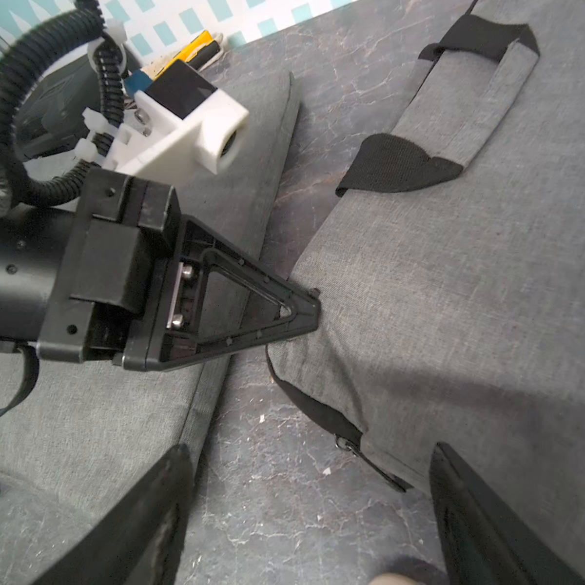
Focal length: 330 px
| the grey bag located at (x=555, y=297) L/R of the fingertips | right |
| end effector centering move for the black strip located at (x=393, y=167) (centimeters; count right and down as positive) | (+5, -6) |
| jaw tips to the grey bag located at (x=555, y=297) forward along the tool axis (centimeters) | 7 |
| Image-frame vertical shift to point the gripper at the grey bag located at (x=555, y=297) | up |
